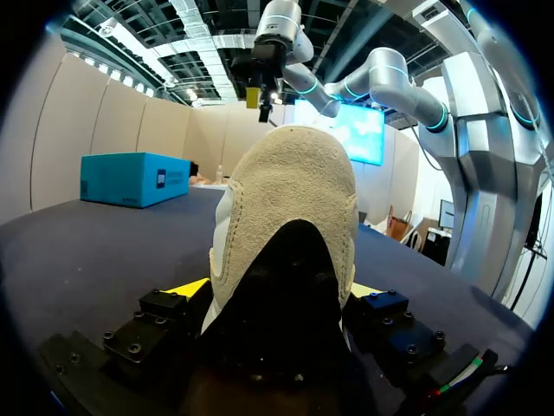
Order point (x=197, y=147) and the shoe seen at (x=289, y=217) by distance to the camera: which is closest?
The shoe seen at (x=289, y=217).
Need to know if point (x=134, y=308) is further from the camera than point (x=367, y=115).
No.
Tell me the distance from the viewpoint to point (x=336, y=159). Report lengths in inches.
3.4 inches.
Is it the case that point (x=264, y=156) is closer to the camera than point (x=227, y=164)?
Yes.
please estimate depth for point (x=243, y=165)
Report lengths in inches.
3.6 inches.
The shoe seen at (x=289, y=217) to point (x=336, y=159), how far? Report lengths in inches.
1.5 inches.
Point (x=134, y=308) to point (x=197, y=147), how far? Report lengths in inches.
108.6 inches.
